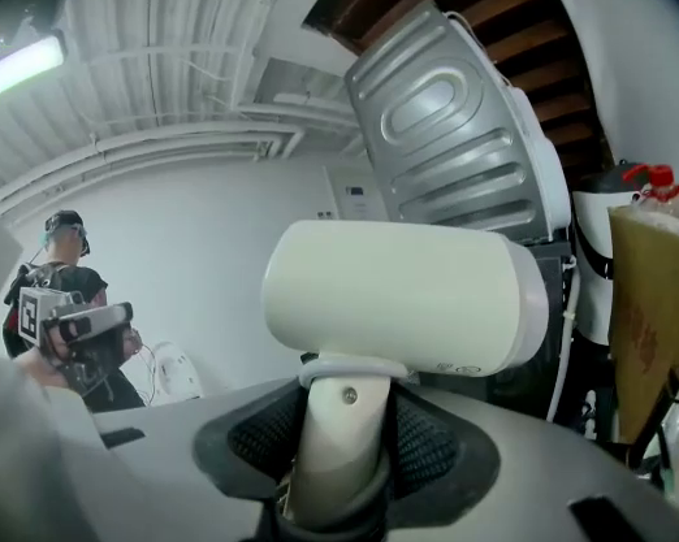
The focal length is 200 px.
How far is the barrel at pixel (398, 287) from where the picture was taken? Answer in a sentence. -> The depth is 71 millimetres.
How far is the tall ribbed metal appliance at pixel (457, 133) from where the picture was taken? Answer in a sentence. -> The depth is 426 millimetres.
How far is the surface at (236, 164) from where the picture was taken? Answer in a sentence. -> The depth is 1820 millimetres.
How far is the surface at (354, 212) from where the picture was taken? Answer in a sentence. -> The depth is 2515 millimetres.
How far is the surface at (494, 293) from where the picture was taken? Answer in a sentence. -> The depth is 61 millimetres.
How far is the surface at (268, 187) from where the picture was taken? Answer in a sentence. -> The depth is 1985 millimetres.
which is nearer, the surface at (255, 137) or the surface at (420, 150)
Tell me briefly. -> Looks like the surface at (420, 150).
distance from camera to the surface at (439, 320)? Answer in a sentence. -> Its depth is about 66 millimetres.
